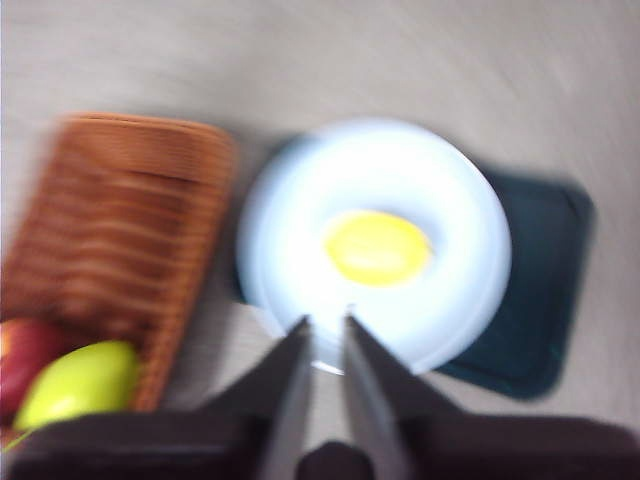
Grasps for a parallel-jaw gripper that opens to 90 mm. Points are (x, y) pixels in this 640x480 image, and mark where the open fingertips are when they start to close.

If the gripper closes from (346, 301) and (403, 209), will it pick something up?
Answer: Yes

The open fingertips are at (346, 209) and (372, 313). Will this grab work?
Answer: Yes

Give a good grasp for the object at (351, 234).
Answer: [[377, 302], [378, 211]]

